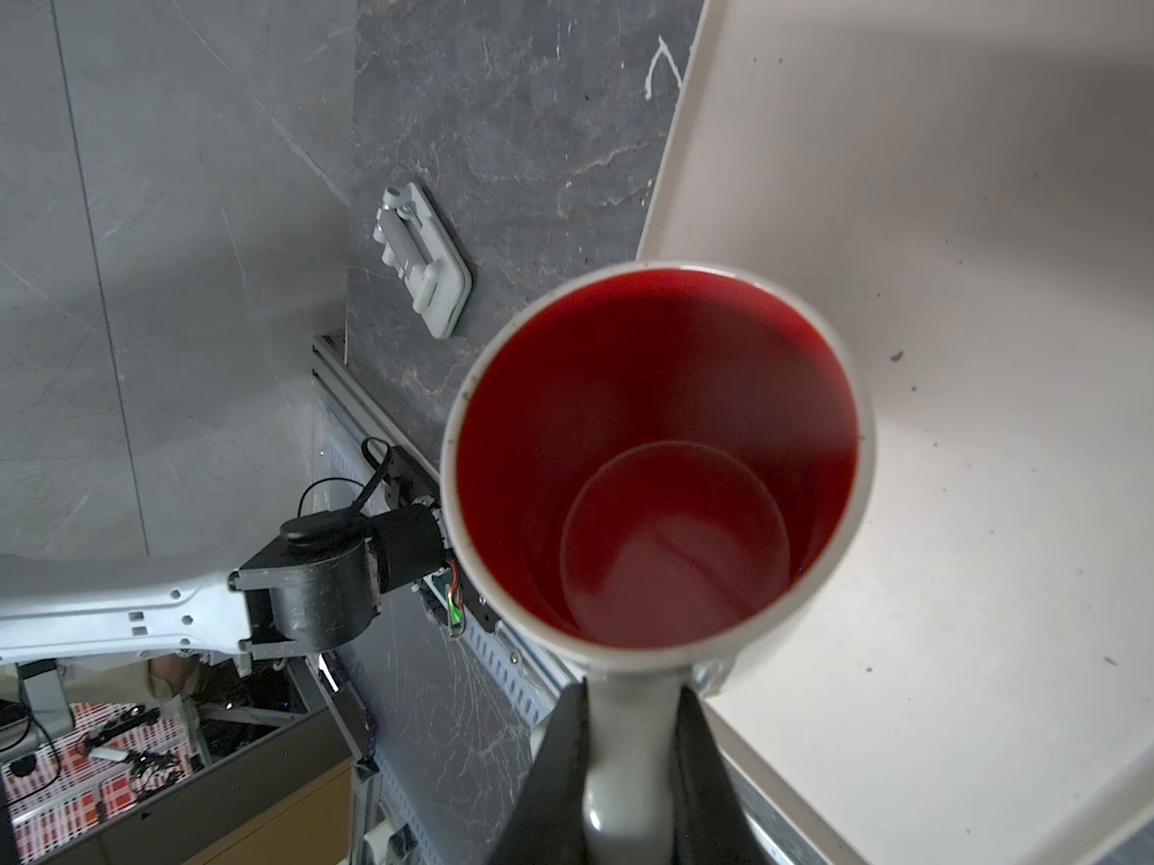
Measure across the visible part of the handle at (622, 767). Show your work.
Actual size ≈ 1.2 cm
Edges: (588, 766), (668, 769)
Apparent size = √((668 - 588)² + (769 - 766)²) = 80 px
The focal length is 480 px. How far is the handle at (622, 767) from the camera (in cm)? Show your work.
Distance from the camera = focal length · actual size / apparent size = 480 · 1.2 / 80 = 7.2 cm
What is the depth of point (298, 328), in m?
0.583
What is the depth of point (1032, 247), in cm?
16.5
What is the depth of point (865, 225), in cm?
19.6
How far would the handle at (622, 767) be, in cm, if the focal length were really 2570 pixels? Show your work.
Distance from the camera = focal length · actual size / apparent size = 2570 · 1.2 / 80 = 38.5 cm
